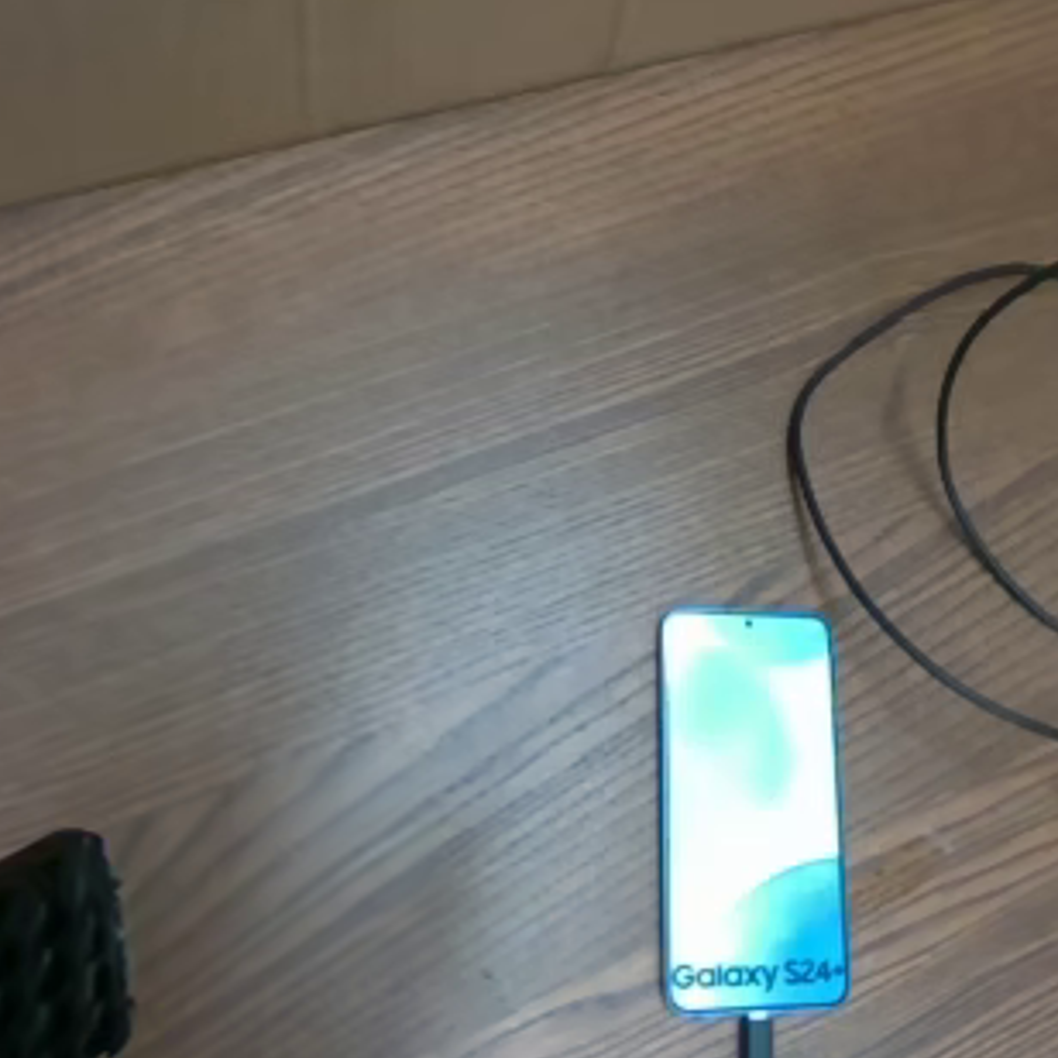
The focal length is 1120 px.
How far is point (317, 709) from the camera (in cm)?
43.4
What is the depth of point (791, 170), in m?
0.560
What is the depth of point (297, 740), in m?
0.429
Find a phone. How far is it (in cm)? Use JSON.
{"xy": [753, 905], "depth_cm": 44.6}
